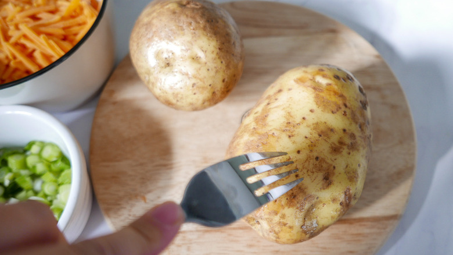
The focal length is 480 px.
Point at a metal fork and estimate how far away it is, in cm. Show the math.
Pixel: (233, 189)
Edge pixels: (183, 208), (297, 169)
Span in the image = √((297 - 183)² + (208 - 169)²) = 120 px
Actual span ≈ 5.8 cm
Distance from the camera = focal length · actual span / span in the image = 480 · 5.8 / 120 = 23.2 cm
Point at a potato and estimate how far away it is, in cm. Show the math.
Pixel: (313, 147)
Edge pixels: (294, 243), (323, 64)
Span in the image = √((323 - 294)² + (243 - 64)²) = 181 px
Actual span ≈ 9.8 cm
Distance from the camera = focal length · actual span / span in the image = 480 · 9.8 / 181 = 26.0 cm
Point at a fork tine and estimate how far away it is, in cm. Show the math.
Pixel: (263, 155)
Edge pixels: (247, 156), (287, 153)
Span in the image = √((287 - 247)² + (156 - 153)²) = 40 px
Actual span ≈ 2.0 cm
Distance from the camera = focal length · actual span / span in the image = 480 · 2.0 / 40 = 24.0 cm
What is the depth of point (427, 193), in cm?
32.9
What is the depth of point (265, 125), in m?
0.268
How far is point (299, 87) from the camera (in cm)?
27.5
